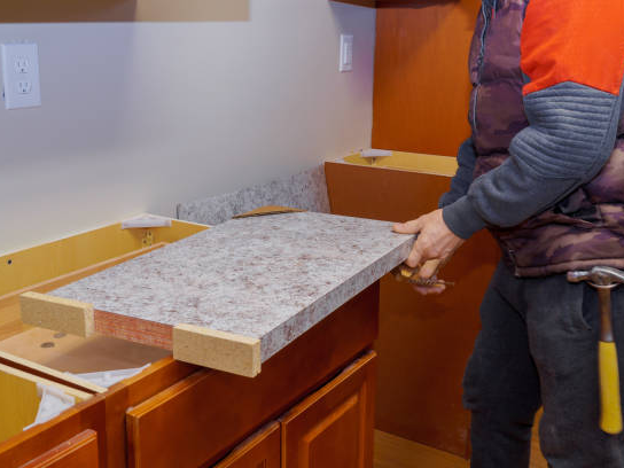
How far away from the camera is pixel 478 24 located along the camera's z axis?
1299 mm

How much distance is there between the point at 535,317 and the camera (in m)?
1.22

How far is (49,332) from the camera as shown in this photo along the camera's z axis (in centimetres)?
116

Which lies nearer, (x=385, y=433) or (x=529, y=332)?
(x=529, y=332)

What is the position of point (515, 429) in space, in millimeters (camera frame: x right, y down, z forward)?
(411, 395, 1438)

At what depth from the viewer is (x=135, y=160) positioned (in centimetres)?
151

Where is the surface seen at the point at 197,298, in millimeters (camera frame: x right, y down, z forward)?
(-149, 85, 935)

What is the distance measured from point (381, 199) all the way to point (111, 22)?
0.93 metres

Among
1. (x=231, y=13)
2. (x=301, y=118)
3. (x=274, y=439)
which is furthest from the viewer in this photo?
(x=301, y=118)

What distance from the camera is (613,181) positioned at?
110 centimetres

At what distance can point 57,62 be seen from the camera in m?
1.30

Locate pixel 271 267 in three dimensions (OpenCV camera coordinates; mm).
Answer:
(-60, 50, 1051)

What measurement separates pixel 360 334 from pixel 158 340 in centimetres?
51

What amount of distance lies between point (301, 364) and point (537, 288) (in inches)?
17.1

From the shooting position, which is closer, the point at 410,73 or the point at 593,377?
the point at 593,377

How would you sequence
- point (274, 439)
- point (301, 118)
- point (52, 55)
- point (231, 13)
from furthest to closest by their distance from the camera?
point (301, 118)
point (231, 13)
point (52, 55)
point (274, 439)

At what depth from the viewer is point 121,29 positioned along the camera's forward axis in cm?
142

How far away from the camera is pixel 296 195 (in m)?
2.02

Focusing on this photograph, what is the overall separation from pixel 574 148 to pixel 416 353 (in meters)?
1.16

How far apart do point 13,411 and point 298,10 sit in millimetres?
1397

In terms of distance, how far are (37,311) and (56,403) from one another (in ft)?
0.59

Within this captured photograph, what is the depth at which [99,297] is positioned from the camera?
949 millimetres

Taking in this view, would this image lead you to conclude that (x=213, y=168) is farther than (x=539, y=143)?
Yes
